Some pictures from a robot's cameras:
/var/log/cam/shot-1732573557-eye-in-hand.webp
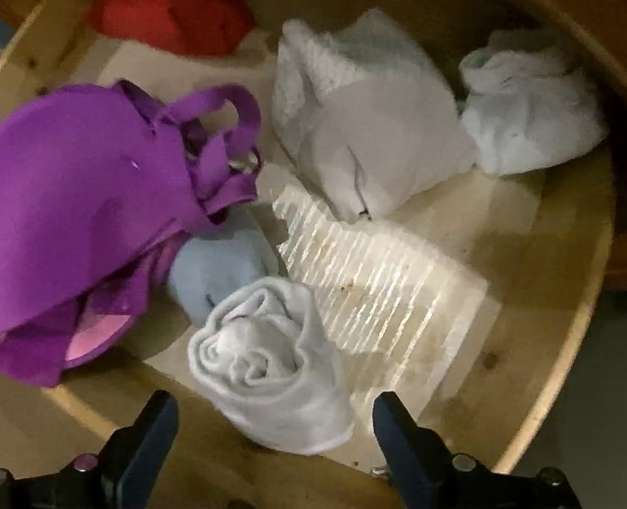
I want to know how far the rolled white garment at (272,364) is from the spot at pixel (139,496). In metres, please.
0.066

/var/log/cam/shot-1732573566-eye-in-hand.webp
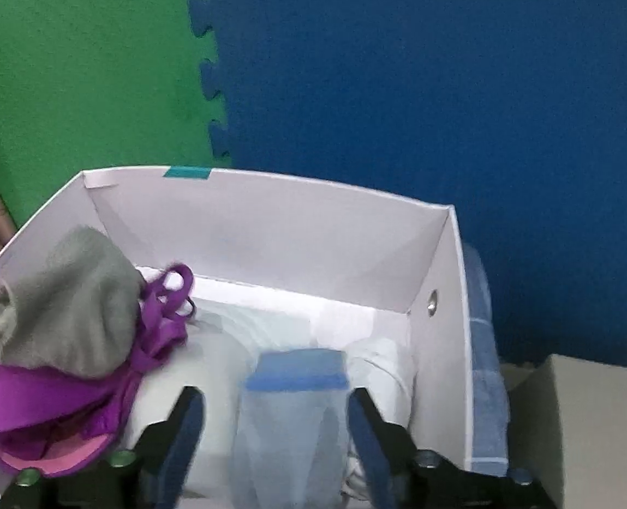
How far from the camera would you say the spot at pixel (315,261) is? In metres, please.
0.264

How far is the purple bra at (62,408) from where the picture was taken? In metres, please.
0.117

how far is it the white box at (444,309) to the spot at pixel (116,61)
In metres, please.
0.414

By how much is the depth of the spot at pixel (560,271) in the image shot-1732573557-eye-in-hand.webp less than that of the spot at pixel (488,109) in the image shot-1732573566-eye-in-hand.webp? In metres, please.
0.132

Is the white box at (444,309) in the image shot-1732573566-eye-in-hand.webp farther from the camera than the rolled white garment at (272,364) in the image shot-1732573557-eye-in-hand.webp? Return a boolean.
True

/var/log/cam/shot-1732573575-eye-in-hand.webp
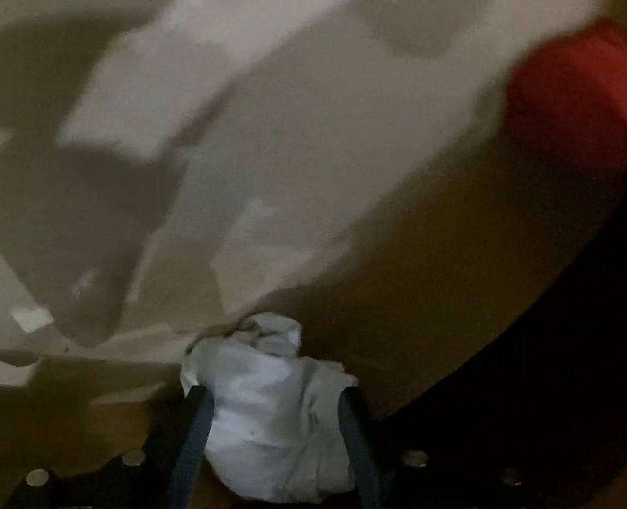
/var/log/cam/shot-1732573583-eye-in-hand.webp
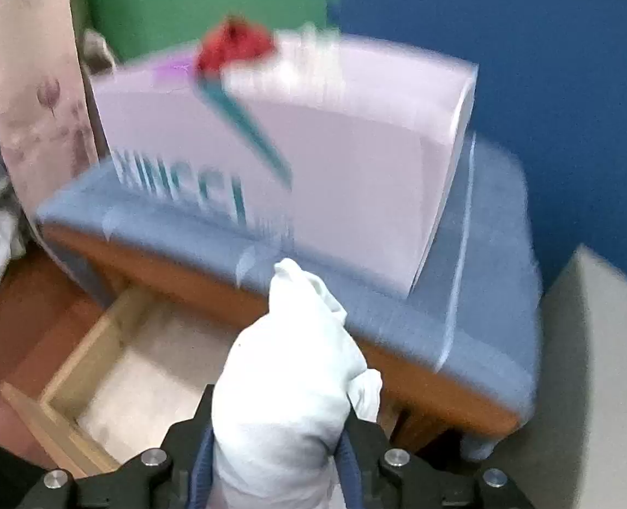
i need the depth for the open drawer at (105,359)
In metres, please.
0.373

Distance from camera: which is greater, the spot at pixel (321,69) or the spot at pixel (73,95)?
spot at pixel (73,95)

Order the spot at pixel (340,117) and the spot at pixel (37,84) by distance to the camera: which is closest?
spot at pixel (340,117)

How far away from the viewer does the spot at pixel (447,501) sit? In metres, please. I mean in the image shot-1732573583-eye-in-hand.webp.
0.060

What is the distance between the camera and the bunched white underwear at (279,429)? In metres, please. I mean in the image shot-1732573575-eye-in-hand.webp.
0.124

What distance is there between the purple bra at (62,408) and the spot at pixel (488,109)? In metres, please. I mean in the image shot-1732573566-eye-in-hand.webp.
0.399

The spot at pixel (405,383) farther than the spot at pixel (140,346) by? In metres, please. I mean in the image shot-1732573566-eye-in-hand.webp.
0.032

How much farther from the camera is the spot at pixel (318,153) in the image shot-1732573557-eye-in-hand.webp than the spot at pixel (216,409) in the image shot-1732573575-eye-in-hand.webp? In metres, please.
0.030

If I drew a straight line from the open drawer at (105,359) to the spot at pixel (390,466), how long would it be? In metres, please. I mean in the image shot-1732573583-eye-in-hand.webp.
0.433

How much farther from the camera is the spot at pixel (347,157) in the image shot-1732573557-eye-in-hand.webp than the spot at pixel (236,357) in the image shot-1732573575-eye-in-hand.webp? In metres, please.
0.021

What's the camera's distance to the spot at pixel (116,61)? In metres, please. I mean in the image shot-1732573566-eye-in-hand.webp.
0.298

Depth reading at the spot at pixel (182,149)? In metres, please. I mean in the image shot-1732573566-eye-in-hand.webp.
0.382

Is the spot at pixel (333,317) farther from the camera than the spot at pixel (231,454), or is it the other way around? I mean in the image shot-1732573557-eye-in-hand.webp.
spot at pixel (333,317)

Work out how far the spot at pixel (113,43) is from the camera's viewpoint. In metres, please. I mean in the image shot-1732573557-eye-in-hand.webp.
0.189

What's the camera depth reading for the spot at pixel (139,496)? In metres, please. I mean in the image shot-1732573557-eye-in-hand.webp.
0.060

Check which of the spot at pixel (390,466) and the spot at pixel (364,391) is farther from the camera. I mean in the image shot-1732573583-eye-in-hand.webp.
spot at pixel (364,391)

